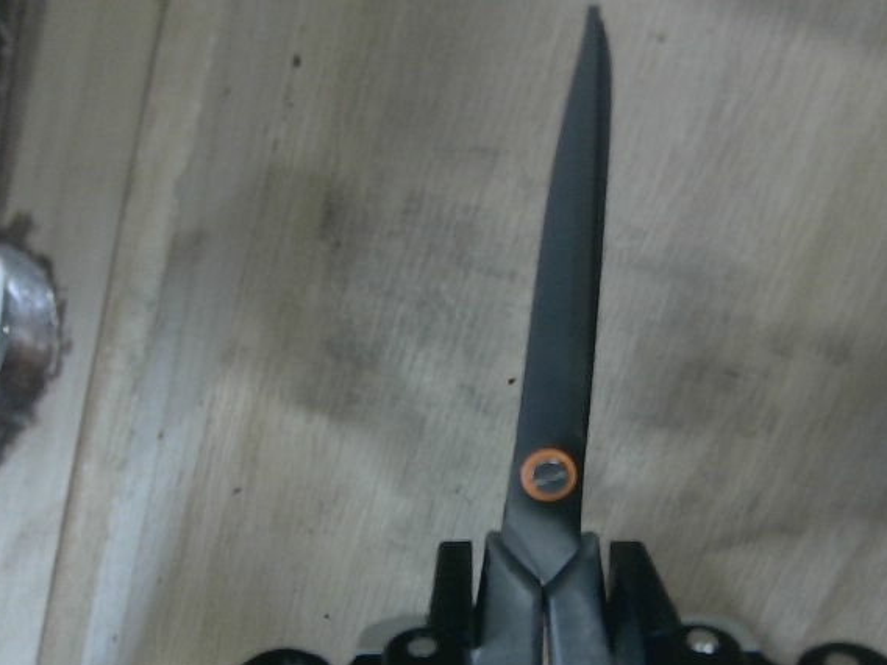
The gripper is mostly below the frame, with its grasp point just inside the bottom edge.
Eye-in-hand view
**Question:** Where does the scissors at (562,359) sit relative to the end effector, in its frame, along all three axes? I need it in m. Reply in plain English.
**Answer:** To bring the fingertips to the scissors at (562,359), the gripper must move 0.00 metres right, 0.06 metres up and 0.02 metres back.

